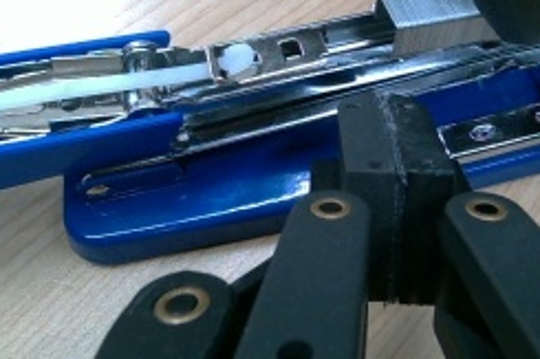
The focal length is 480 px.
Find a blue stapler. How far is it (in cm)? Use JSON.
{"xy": [201, 164], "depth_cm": 11.0}
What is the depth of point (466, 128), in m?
0.115
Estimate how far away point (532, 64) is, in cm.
12.4
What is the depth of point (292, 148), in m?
0.114
